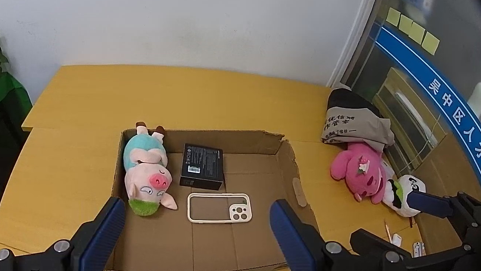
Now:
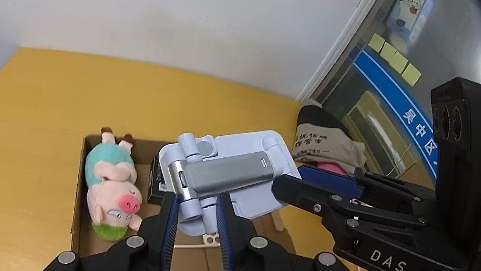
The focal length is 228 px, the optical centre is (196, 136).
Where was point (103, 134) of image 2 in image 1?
[137, 128]
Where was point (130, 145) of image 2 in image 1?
[161, 135]
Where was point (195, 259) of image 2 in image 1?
[222, 233]
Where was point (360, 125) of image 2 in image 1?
[391, 103]
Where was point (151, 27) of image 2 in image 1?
[177, 34]
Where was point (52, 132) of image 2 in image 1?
[96, 133]
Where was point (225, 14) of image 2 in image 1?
[241, 12]
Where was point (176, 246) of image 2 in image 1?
[204, 221]
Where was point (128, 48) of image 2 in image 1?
[160, 56]
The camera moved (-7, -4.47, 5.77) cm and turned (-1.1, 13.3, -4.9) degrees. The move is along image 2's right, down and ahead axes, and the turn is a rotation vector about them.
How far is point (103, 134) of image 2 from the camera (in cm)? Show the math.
In image 1: (137, 128)
Lens distortion: too large to triangulate
Estimated depth ≈ 43.1 cm
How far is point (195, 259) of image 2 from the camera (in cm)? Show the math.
In image 1: (222, 233)
Lens distortion: too large to triangulate
Estimated depth ≈ 41.8 cm
